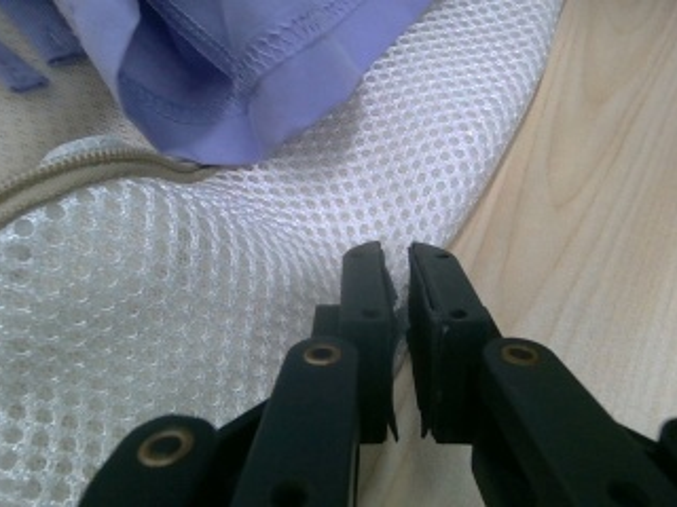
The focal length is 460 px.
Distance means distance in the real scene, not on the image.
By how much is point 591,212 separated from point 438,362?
0.090 metres

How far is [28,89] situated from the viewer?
0.442 feet

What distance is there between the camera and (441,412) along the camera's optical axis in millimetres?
75

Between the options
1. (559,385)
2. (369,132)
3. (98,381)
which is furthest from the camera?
(369,132)

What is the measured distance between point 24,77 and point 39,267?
0.085 m

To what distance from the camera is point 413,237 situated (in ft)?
0.357

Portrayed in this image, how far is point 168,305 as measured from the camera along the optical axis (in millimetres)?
89

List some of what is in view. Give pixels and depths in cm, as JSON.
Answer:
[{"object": "zipper", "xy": [7, 199], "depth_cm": 8.6}]

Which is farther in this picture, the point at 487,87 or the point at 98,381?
the point at 487,87

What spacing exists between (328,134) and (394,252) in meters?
0.038

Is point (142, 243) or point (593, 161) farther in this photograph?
point (593, 161)

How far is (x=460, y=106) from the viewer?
138mm

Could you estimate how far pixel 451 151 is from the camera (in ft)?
0.434

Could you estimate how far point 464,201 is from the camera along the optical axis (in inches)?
5.00

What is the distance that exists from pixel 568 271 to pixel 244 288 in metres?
0.089

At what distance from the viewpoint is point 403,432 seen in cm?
10.5

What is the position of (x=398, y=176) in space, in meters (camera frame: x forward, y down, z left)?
(0.118, -0.020, -0.016)

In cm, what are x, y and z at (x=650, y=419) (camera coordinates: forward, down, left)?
(11.4, 4.2, -8.0)
